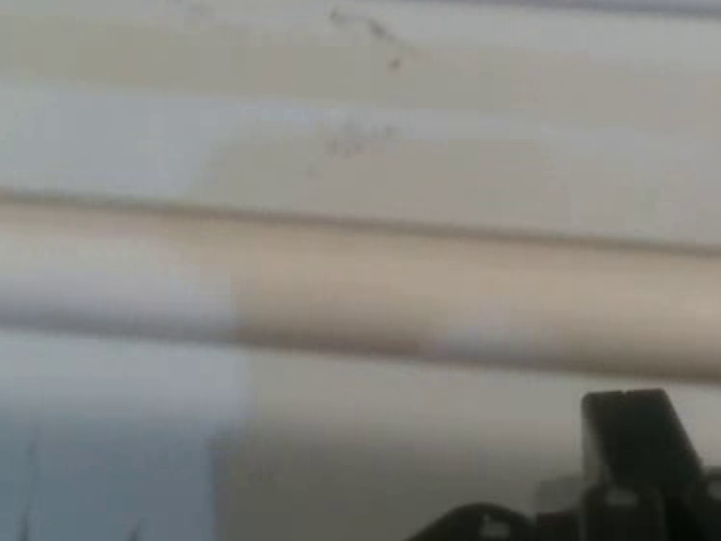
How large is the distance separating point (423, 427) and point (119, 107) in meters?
0.128

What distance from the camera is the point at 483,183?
31.5cm

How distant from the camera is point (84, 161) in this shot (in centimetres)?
32.4

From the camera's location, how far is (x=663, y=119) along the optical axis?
0.323m

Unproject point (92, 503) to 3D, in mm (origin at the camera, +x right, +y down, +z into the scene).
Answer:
(-62, 54, 276)

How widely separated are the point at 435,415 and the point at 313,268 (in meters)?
0.132

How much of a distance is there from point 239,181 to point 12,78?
74mm

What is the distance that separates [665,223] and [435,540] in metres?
0.195

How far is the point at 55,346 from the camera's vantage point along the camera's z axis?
11.69 inches

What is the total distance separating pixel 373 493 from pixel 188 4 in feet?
0.529

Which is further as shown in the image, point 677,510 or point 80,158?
point 80,158

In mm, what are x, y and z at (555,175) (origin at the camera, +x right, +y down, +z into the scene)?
(53, -26, 315)

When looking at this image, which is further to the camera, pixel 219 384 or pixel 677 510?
pixel 219 384

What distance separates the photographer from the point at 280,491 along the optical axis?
0.902 ft

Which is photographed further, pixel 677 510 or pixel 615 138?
pixel 615 138

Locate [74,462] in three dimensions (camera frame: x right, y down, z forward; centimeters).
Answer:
(-6.7, 4.5, 28.1)

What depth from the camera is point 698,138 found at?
1.045ft

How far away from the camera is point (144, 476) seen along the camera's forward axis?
27.8cm

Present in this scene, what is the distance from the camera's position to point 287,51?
1.120 feet

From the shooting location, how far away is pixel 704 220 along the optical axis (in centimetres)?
30.5

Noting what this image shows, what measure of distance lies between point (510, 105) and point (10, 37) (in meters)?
0.145
